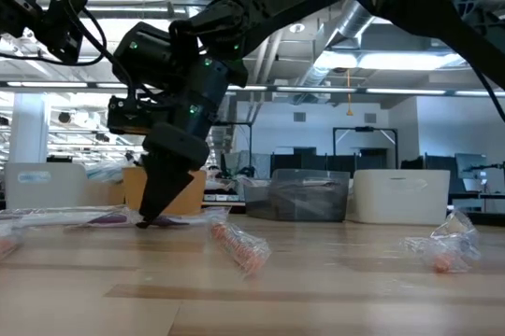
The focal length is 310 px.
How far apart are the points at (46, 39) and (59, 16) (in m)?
0.046
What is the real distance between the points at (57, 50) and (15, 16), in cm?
5.5
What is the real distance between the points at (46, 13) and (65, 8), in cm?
4.7
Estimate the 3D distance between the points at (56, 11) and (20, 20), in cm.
4.2
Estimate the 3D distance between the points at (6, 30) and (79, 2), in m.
0.098
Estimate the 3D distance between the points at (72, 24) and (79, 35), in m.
0.014
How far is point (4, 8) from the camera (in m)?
0.338
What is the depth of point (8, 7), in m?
0.342
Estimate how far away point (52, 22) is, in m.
0.356
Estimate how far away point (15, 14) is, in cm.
34.9
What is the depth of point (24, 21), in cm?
35.9
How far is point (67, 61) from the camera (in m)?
0.409
